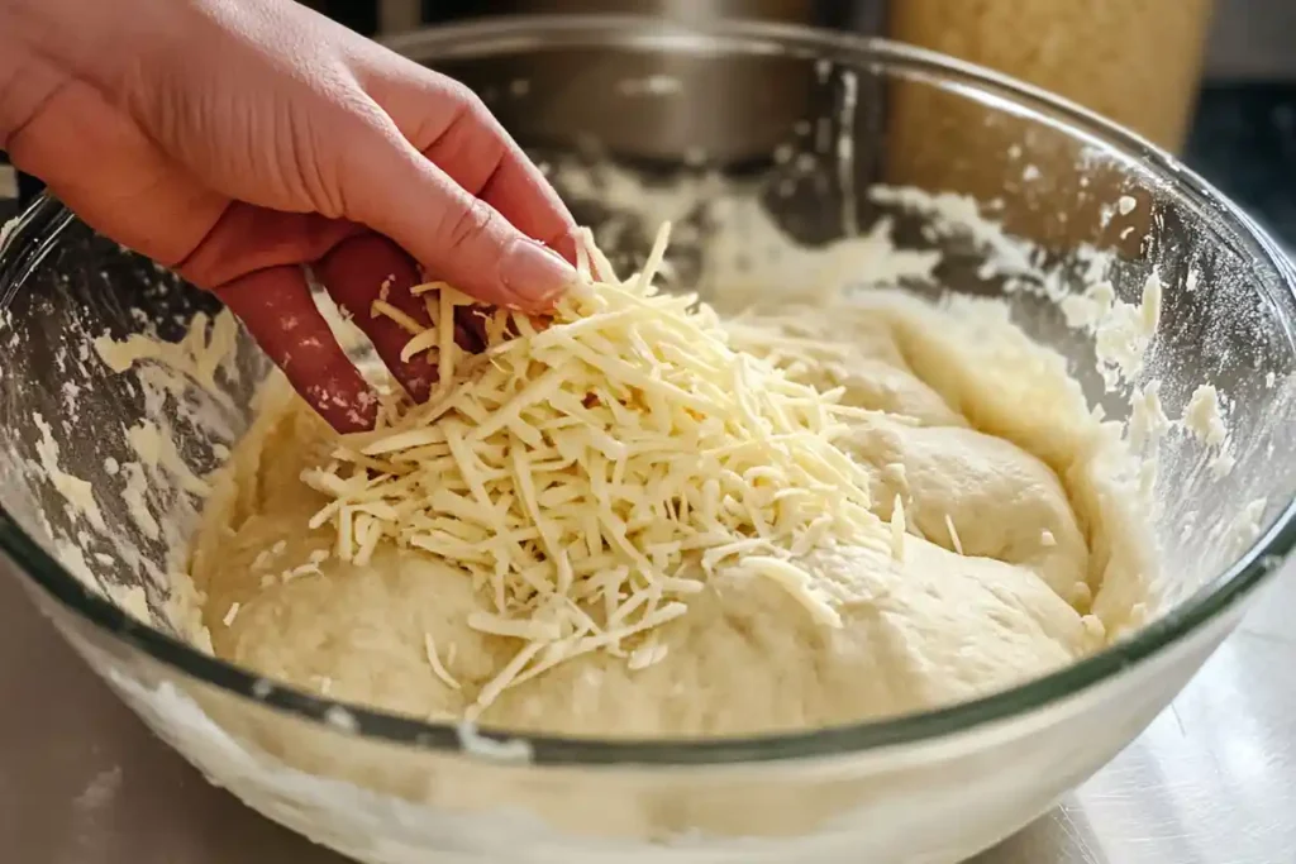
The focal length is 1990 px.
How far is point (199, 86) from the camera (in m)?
0.459
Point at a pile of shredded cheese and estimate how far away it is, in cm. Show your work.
Position in the image: (599, 469)
Opposite edges: (309, 475), (858, 469)
Apparent size = sqrt((858 - 309)**2 + (475 - 469)**2) = 549 px
Physical size ~ 12.8 cm
Depth = focal length * physical size / apparent size = 1990 * 12.8 / 549 = 46.4 cm
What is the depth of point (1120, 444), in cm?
53.6
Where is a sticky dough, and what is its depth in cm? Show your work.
Position in the image: (737, 636)
Opposite edges: (205, 624), (1113, 506)
Apparent size = sqrt((1113 - 205)**2 + (624 - 506)**2) = 916 px
Physical size ~ 21.5 cm
Depth = focal length * physical size / apparent size = 1990 * 21.5 / 916 = 46.7 cm
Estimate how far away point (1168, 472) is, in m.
0.509
